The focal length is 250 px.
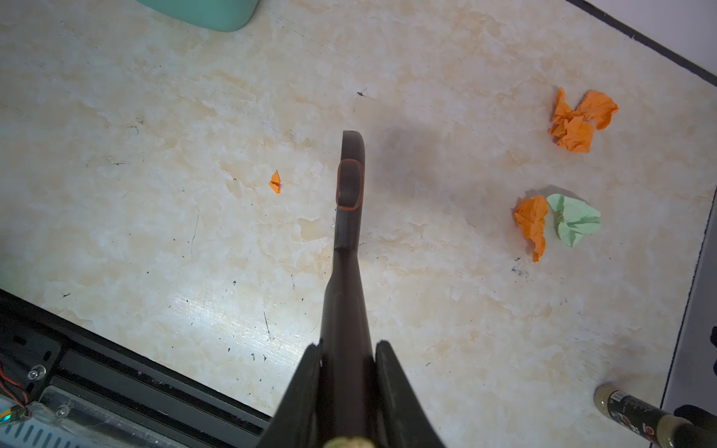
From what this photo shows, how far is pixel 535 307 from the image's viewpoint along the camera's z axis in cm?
35.5

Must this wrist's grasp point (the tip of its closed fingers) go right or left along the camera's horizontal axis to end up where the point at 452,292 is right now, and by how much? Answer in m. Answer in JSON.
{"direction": "right", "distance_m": 0.146}

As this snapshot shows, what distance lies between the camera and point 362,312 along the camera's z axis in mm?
105

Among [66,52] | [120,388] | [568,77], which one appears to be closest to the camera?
[120,388]

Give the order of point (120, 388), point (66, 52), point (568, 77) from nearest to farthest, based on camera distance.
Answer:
point (120, 388)
point (66, 52)
point (568, 77)

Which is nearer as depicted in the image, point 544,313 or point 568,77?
point 544,313

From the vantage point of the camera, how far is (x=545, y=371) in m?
0.348

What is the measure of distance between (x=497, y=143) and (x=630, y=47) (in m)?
0.286

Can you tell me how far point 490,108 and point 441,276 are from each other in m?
0.245

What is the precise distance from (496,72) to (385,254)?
0.310m

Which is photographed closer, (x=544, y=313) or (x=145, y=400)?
(x=145, y=400)

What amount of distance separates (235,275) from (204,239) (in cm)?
5.9

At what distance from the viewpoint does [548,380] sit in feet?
1.138

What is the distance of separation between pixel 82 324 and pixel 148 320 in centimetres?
7.6

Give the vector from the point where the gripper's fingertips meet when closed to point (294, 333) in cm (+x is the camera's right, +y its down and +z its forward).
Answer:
(-6.7, 9.5, 23.0)

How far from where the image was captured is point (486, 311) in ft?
1.142

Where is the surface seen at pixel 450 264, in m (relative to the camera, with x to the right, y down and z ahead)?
(0.142, 0.067, 0.350)

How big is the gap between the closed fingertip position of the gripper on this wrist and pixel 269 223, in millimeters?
263

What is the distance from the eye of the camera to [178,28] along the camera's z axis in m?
0.345

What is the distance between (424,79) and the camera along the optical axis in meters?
0.371

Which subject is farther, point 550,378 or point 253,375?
point 550,378

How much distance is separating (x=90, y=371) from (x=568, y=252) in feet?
2.118

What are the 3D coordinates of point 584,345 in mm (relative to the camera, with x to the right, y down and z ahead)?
(336, 176, 356)

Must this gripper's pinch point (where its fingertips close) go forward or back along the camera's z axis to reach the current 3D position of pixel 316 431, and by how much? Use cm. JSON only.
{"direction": "back", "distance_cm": 3.1}

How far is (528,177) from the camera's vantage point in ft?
1.219

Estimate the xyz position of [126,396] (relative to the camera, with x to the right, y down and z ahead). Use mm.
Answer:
(-266, 207, 301)

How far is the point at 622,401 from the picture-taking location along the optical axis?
323 millimetres
